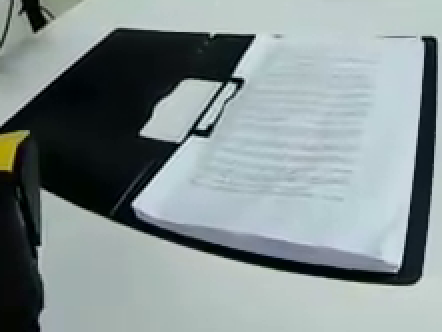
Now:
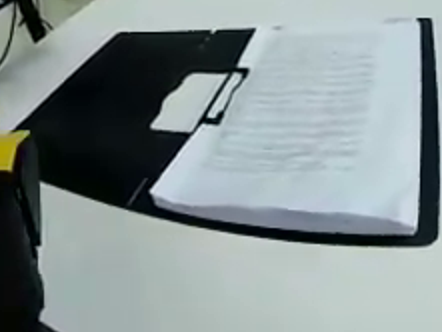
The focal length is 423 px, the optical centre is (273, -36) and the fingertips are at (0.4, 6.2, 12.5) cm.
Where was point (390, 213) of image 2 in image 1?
[374, 250]
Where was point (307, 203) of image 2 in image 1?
[291, 231]
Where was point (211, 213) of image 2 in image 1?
[194, 231]
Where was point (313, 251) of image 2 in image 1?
[296, 281]
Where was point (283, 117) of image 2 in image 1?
[274, 135]
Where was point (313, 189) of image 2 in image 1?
[298, 216]
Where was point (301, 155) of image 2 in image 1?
[289, 178]
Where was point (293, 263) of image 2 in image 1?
[275, 292]
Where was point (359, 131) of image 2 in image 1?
[351, 157]
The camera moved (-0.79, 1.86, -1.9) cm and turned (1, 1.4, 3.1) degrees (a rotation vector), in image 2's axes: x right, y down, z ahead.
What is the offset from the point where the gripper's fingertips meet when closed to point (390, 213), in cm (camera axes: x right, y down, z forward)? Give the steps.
In image 1: (374, 250)
Lens distortion: too large to triangulate
Depth by eye ≈ 24.8 cm
Right of the camera ≈ 8.1 cm
Down from the camera ≈ 17.2 cm
From the fingertips = (right, down, depth) − fingertips = (8.1, 17.2, 24.8) − (0.4, 6.2, 12.5) = (7.7, 11.0, 12.3) cm
Is that point where the fingertips would close? no
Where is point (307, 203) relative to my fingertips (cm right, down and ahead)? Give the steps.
In image 1: (291, 231)
Lens distortion: too large to triangulate
Depth by eye ≈ 27.4 cm
Right of the camera ≈ 2.4 cm
Down from the camera ≈ 17.4 cm
From the fingertips = (right, down, depth) − fingertips = (2.4, 17.4, 27.4) − (0.4, 6.2, 12.5) = (2.0, 11.2, 14.9) cm
Is that point where the fingertips would close? no
